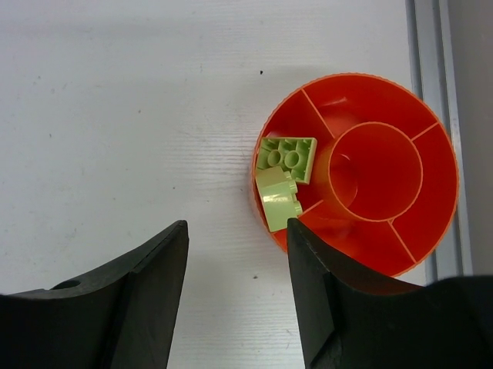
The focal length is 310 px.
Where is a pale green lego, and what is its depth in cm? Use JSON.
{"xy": [276, 184], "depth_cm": 18.9}
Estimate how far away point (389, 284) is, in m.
0.070
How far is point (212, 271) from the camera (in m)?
0.290
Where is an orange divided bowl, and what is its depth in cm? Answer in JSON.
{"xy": [379, 199], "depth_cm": 23.7}
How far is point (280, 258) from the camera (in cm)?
29.6
